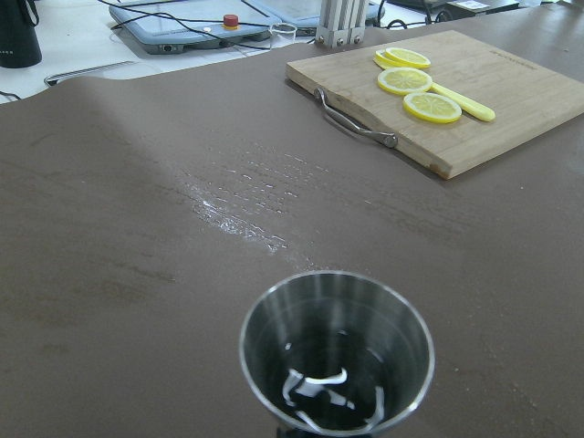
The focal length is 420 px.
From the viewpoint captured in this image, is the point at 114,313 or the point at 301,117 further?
the point at 301,117

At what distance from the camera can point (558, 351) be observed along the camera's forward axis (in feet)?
0.823

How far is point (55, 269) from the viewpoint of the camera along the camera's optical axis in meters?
0.258

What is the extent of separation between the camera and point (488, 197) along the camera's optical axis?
36.1 centimetres

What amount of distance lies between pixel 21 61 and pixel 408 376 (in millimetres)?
770

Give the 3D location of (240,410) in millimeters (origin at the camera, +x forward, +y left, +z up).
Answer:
(207, 25, -92)

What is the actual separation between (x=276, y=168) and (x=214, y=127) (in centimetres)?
8.5

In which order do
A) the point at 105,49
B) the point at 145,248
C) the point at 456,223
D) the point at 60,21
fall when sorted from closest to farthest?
1. the point at 145,248
2. the point at 456,223
3. the point at 105,49
4. the point at 60,21

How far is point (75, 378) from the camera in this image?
21.0 cm

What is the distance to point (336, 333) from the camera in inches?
7.41

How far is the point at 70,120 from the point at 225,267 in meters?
0.228

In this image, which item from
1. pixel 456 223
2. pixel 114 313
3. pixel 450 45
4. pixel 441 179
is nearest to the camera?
pixel 114 313

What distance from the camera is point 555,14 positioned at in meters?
0.878

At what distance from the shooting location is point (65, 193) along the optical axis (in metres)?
0.310

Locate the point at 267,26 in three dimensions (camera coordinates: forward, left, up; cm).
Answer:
(84.4, 4.9, 38.7)

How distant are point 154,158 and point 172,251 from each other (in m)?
0.110

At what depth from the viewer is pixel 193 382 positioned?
0.704 ft

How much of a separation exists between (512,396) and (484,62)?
18.64 inches

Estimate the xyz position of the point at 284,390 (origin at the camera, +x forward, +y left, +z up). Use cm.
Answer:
(19.0, 0.4, -7.5)

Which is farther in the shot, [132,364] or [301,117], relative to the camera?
[301,117]

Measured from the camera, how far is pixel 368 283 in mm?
176

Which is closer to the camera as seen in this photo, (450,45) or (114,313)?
(114,313)

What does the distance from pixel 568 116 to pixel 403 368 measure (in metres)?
0.447
